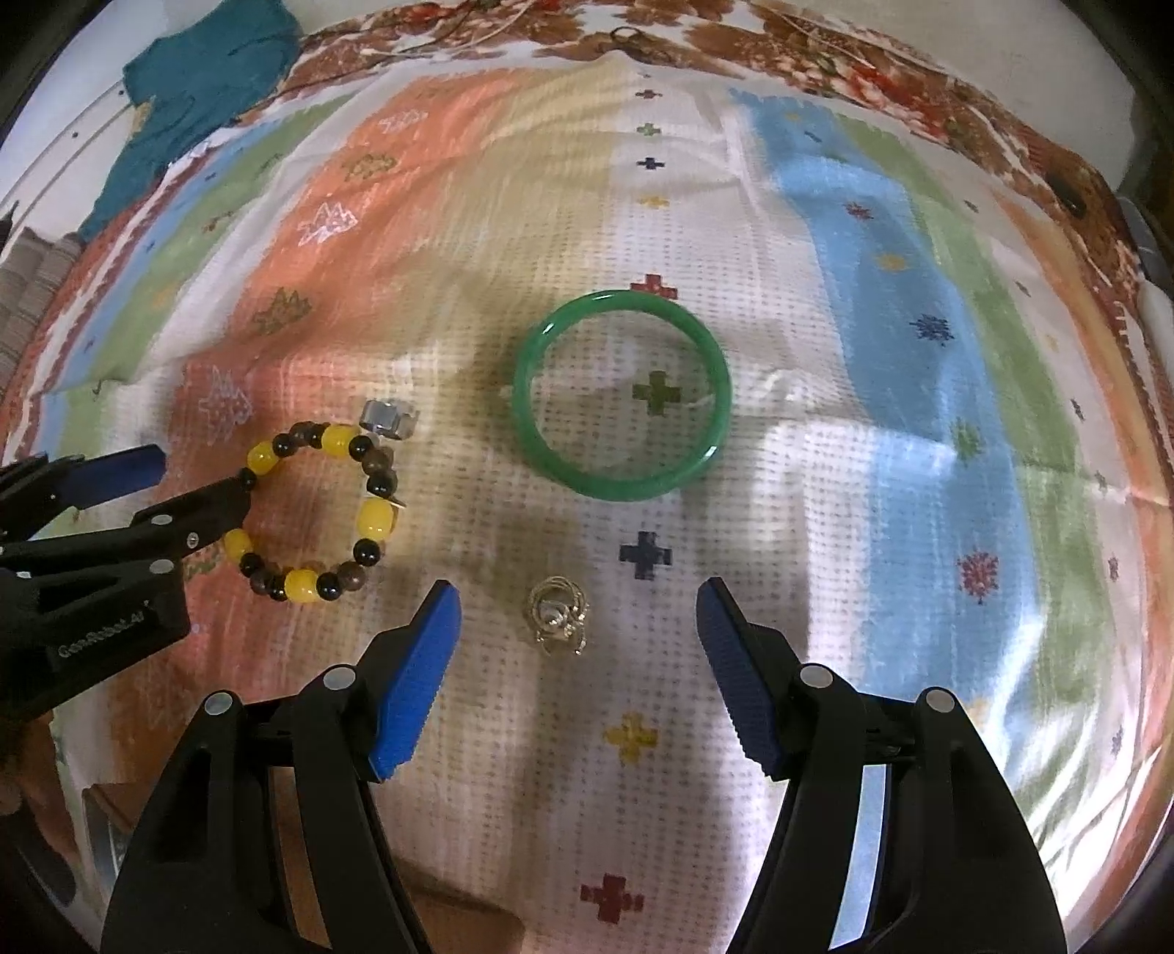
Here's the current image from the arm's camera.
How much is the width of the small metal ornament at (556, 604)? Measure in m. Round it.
0.02 metres
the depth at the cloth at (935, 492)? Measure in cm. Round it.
14 centimetres
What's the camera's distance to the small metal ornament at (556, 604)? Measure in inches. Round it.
5 inches
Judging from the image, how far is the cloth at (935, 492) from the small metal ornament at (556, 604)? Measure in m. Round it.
0.15 metres
